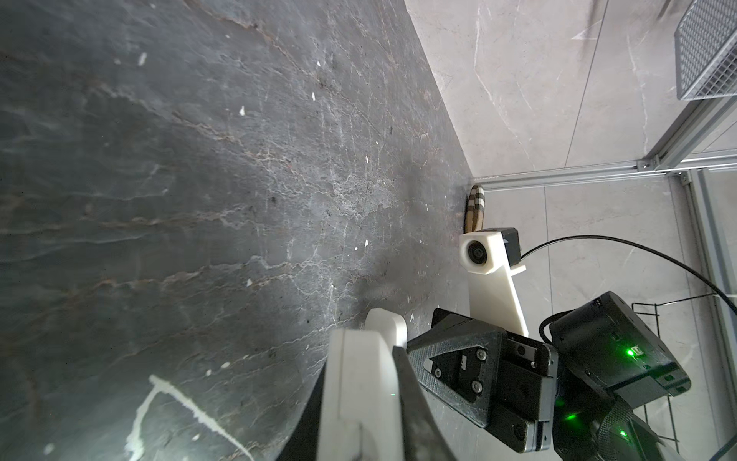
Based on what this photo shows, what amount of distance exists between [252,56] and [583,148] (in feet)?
2.54

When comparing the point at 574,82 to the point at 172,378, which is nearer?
the point at 172,378

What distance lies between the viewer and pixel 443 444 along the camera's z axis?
0.06m

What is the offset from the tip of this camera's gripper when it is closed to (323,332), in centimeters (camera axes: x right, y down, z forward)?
(-3.0, 2.0, 7.9)

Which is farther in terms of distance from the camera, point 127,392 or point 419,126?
point 419,126

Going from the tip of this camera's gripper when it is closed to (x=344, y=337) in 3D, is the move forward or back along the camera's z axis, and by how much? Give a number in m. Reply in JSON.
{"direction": "back", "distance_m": 0.030}

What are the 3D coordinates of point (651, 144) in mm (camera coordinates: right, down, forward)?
(649, -158, 588)

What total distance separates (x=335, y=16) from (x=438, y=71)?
316 mm

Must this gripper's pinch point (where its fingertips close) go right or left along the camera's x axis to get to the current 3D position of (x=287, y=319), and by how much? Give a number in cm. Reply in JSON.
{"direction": "left", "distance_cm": 4.6}

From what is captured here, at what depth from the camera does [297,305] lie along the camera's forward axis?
15.5 centimetres

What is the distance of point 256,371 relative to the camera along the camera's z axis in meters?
0.13

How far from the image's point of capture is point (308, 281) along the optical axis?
6.43 inches

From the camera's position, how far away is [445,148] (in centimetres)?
47.6

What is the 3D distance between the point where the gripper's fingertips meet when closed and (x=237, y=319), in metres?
0.07

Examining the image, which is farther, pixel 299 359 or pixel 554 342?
pixel 554 342

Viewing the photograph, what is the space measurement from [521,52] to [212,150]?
481 millimetres

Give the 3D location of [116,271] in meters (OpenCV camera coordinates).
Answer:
(-0.085, 0.017, 0.087)

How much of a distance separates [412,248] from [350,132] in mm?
162

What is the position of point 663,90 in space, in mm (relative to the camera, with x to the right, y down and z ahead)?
(518, -209, 450)

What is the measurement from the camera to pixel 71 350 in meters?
0.08

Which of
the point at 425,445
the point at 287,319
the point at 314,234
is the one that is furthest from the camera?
the point at 314,234

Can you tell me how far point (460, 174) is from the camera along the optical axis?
1.897 ft

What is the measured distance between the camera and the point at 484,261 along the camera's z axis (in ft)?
0.72

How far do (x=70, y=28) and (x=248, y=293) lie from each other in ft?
0.35

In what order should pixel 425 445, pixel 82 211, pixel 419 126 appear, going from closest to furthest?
pixel 425 445 < pixel 82 211 < pixel 419 126

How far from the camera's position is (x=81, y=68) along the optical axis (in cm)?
8.2

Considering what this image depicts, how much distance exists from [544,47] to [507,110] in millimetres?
145
